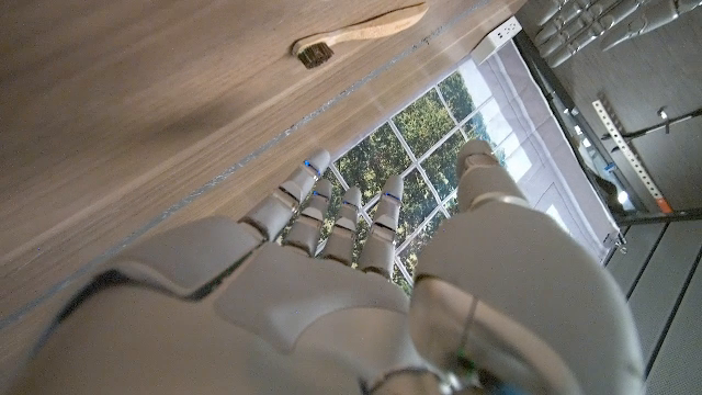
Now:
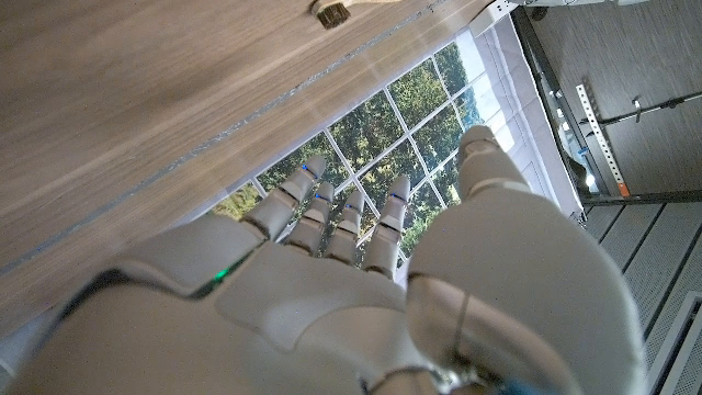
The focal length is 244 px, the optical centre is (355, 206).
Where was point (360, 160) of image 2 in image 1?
[368, 193]
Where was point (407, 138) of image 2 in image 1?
[415, 168]
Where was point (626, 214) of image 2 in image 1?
[672, 232]
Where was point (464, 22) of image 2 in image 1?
[465, 51]
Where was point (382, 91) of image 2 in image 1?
[387, 123]
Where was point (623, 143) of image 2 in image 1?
[655, 156]
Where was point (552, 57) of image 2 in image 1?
[562, 76]
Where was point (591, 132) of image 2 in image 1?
[616, 147]
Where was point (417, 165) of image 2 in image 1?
[428, 194]
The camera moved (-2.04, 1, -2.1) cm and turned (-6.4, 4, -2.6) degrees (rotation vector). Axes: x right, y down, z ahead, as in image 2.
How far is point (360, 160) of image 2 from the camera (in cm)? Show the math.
In image 1: (368, 193)
Lens distortion: small
With the camera's turn undone = (368, 193) rotated by (6.4, -4, 2.6) degrees = (352, 166)
Parallax in x = 352 - 360 = -8 px, too small to triangulate
Depth ≈ 62.1 cm
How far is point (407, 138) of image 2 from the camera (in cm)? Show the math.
In image 1: (415, 168)
Lens distortion: small
With the camera's turn undone = (415, 168) rotated by (6.4, -4, 2.6) degrees = (401, 143)
Parallax in x = 401 - 407 = -6 px, too small to triangulate
Depth ≈ 67.5 cm
